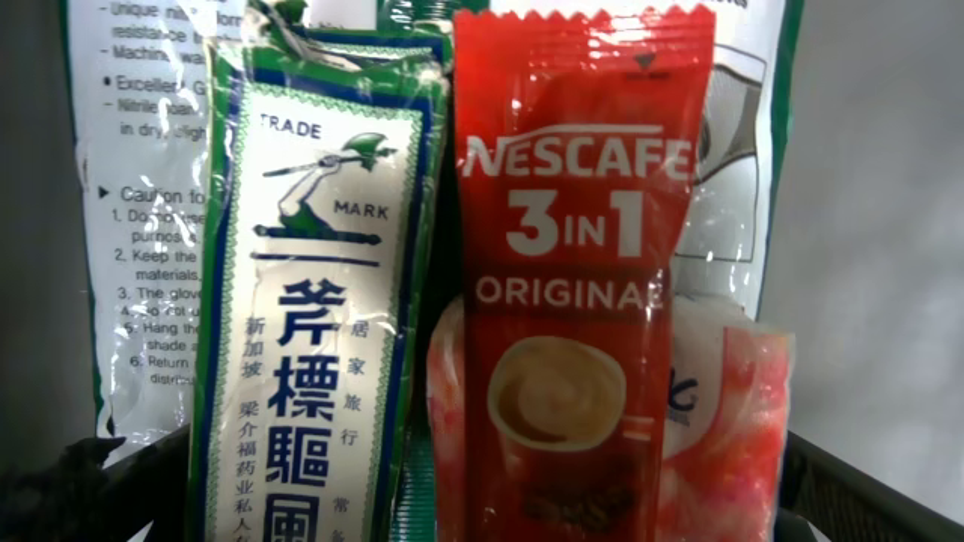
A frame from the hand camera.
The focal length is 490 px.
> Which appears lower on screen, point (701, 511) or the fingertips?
In the picture, point (701, 511) appears lower than the fingertips.
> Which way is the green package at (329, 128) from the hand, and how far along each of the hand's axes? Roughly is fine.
The move is 19 millimetres to the left, 61 millimetres up and 7 millimetres back.
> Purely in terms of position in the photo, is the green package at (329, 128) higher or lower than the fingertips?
In the photo, the green package at (329, 128) appears higher than the fingertips.
